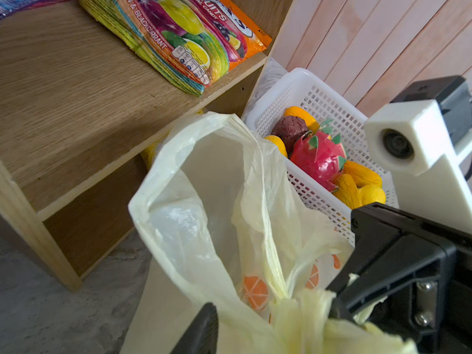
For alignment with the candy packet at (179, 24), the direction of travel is left.
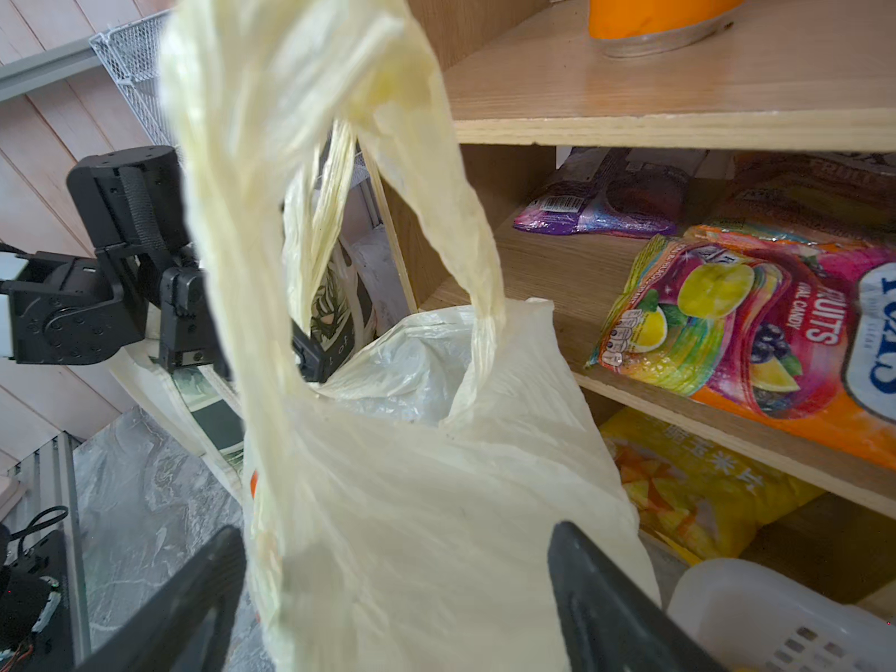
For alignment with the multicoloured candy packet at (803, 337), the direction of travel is right.
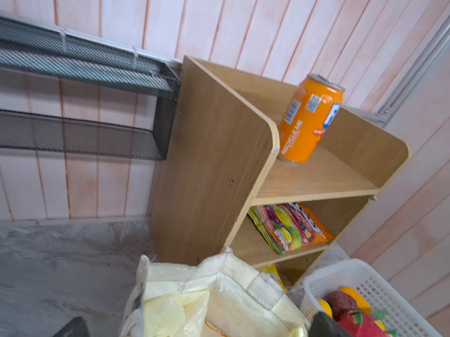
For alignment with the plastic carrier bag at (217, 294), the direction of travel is right.
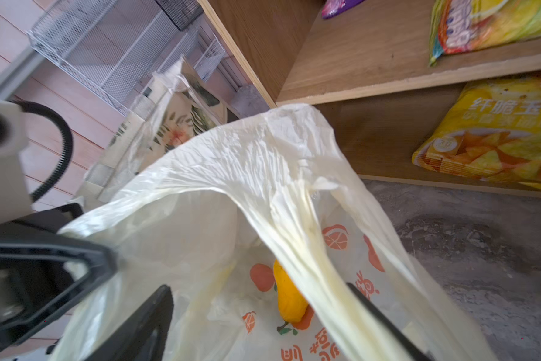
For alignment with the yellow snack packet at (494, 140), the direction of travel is right.
